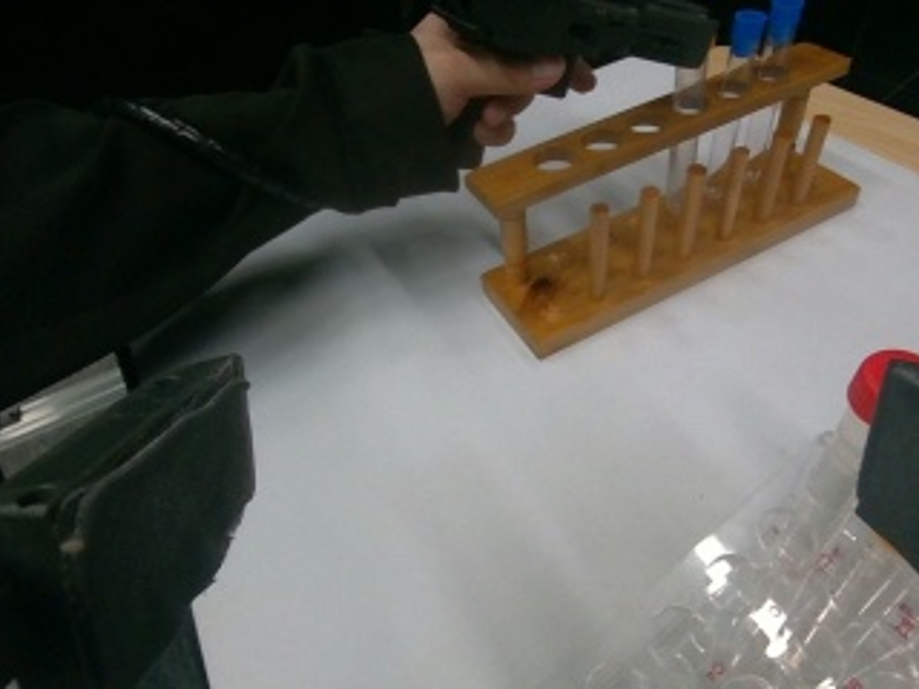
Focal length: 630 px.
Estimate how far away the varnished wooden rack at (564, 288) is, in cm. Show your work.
True span ≈ 20.8 cm
Edge pixels: (483, 273), (825, 136)
Span in the image = √((825 − 483)² + (273 − 136)²) = 368 px
Distance = focal length × true span / span in the image = 630 × 20.8 / 368 = 35.6 cm
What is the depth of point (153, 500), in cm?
6.4
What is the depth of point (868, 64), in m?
1.36
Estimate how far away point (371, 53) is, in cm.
31.5
